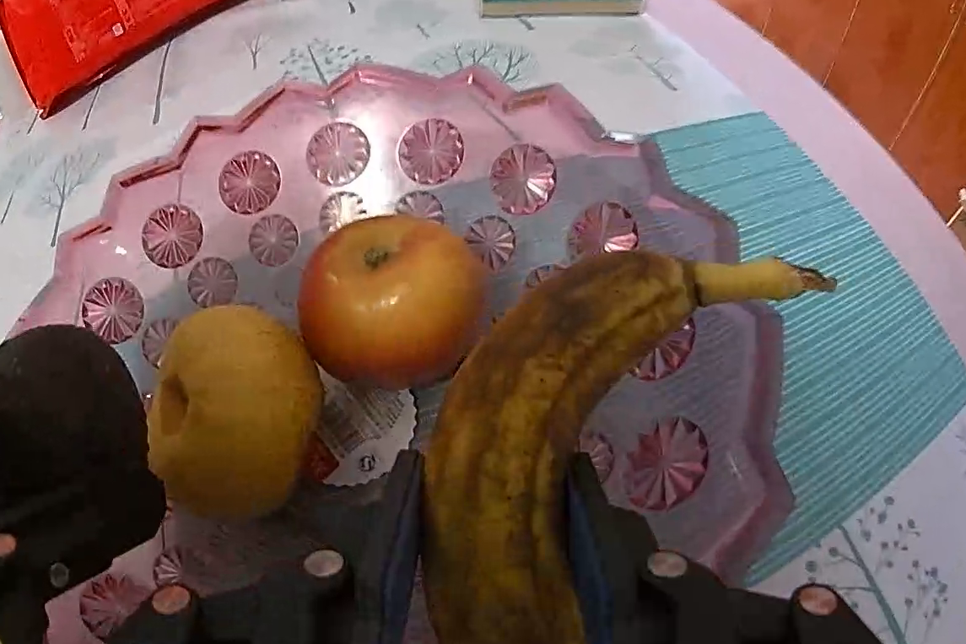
1. Tell me how far into the scene the apple at pixel (389, 300) sits, measured from the camera. Answer in a sentence.
From the viewpoint of this photo, the apple at pixel (389, 300) is 0.155 m away.
2. Tell me how far into the scene the banana at pixel (534, 468) sits, measured from the camera. Answer in a sentence.
From the viewpoint of this photo, the banana at pixel (534, 468) is 0.104 m away.
3. For a 0.043 m opening, is the apple at pixel (389, 300) narrow enough?
No
4. Any idea how far the banana at pixel (534, 468) is from the apple at pixel (389, 300)? Answer in a sentence.
The banana at pixel (534, 468) and the apple at pixel (389, 300) sit about 0.075 m from each other.
